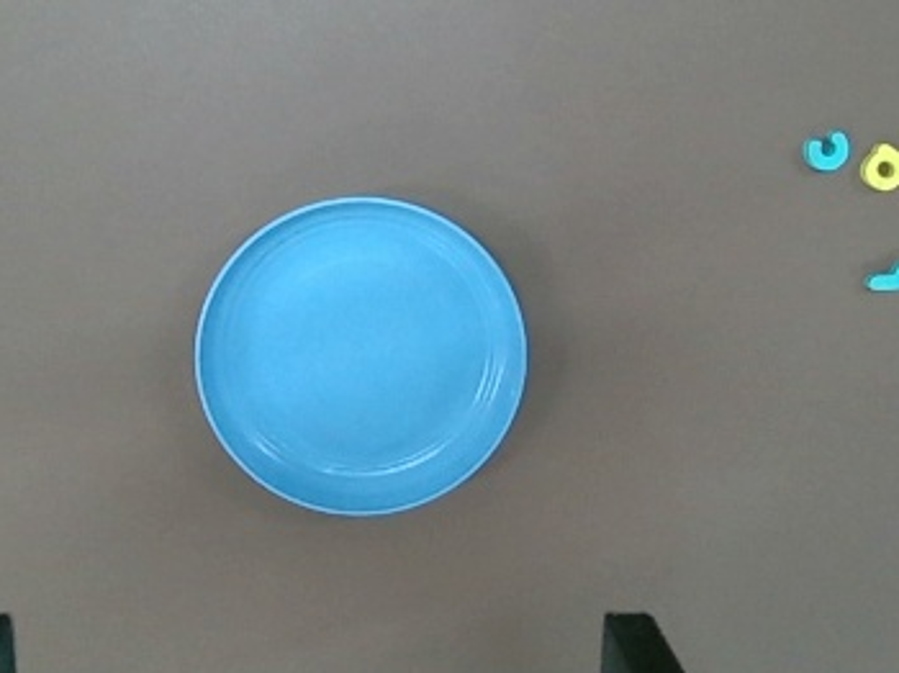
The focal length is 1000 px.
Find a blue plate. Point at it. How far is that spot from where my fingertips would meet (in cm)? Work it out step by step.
Where the fingertips would meet: pixel (312, 634), depth ≈ 16.4 cm
Blue plate: pixel (358, 335), depth ≈ 61.2 cm
Ahead = object depth − fingertip depth = 61.2 − 16.4 = 44.8 cm
Right of the fingertips ≈ 0.0 cm
Down from the fingertips ≈ -1.5 cm
Straight-line distance = √(ahead² + right² + down²) = √(44.8² + 0.0² + (-1.5)²) = 44.8 cm
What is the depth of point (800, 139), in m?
0.600
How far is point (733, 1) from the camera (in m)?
0.583
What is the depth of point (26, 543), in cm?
63.8
